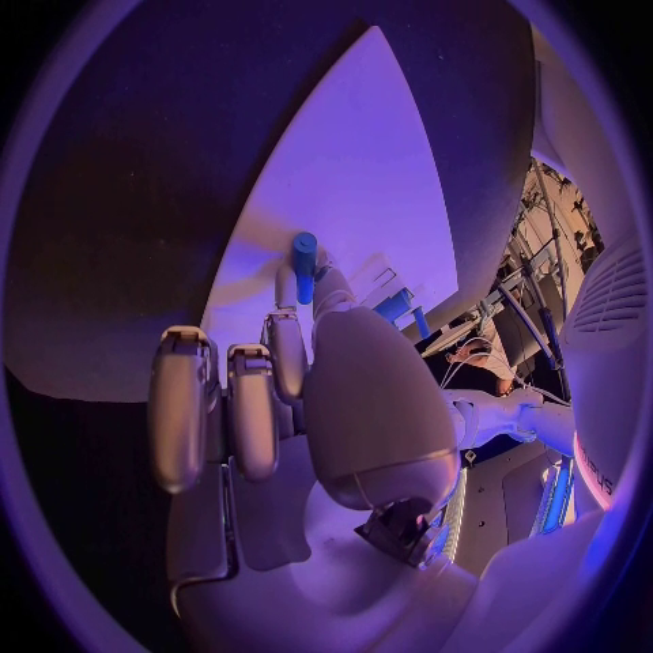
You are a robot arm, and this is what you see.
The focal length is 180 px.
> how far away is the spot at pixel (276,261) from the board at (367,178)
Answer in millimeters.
71 millimeters
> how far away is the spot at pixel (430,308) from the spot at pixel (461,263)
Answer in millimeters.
117 millimeters
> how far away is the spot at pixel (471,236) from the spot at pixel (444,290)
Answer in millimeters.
124 millimeters
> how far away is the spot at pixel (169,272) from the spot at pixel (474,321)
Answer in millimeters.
1814 millimeters
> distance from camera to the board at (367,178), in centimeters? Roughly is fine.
9 centimeters
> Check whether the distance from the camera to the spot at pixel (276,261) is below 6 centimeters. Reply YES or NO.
NO
